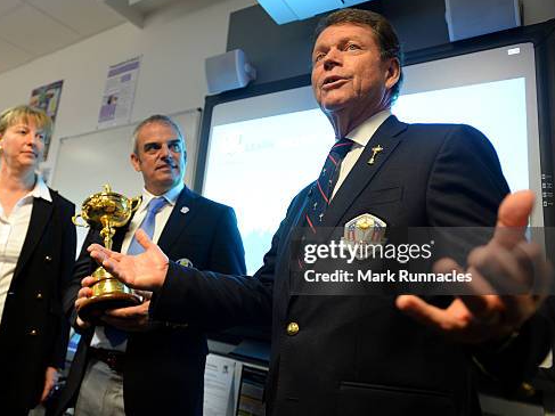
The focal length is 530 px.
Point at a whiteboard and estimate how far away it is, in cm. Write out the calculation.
Pixel: (111, 162)
Edges: (51, 182), (197, 130)
Size in pixels = √((197 − 51)² + (182 − 130)²) = 155 px
Physical size ≈ 79.3 cm
Distance from the camera = focal length × physical size ÷ size in pixels = 530 × 79.3 ÷ 155 = 271.2 cm
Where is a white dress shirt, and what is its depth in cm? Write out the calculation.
Pixel: (129, 237)
Edges: (98, 347), (180, 182)
Size in pixels = √((180 − 98)² + (347 − 182)²) = 184 px
Physical size ≈ 52.5 cm
Distance from the camera = focal length × physical size ÷ size in pixels = 530 × 52.5 ÷ 184 = 151.2 cm
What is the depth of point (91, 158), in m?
2.738
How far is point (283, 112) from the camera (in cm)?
195.8
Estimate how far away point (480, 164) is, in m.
0.799
